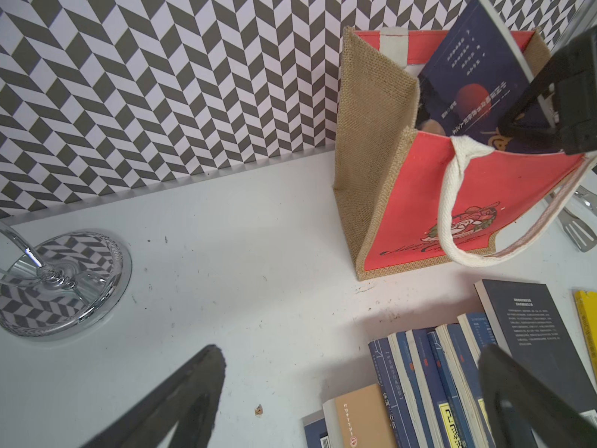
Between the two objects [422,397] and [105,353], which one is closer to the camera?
[422,397]

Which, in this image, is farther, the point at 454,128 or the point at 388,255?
the point at 388,255

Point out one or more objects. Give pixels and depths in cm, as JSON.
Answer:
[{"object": "navy book", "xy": [475, 77], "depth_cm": 23.5}]

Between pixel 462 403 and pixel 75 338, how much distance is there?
0.499 metres

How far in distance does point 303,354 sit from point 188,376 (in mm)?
303

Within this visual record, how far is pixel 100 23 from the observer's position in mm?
336

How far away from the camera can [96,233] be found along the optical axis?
435mm

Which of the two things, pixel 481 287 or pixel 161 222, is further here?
pixel 161 222

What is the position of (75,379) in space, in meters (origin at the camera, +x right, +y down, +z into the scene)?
(-0.281, 0.185, 0.349)

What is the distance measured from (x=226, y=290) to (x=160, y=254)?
132 mm

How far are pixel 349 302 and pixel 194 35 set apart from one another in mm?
424

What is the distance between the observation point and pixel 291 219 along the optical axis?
18.86 inches

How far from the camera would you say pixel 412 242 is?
0.336m

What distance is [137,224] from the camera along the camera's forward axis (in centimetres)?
46.6

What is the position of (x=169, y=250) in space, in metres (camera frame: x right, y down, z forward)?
(-0.213, 0.042, 0.447)

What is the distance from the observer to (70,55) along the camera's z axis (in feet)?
1.156

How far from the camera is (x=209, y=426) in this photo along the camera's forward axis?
88mm

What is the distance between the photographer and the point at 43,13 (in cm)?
32.1
